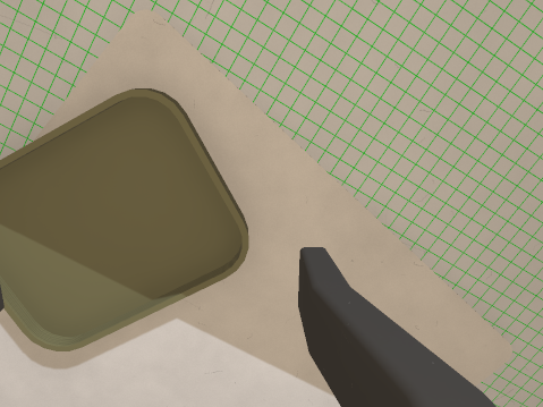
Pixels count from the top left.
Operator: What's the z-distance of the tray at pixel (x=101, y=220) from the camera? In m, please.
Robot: 0.233m
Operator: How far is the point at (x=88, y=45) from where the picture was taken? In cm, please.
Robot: 20.8cm
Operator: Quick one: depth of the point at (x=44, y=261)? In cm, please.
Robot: 23.8cm
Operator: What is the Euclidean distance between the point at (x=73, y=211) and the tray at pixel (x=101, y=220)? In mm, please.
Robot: 17mm
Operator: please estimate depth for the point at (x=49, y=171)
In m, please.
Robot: 0.222m
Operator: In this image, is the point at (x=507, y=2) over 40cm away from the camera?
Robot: nope
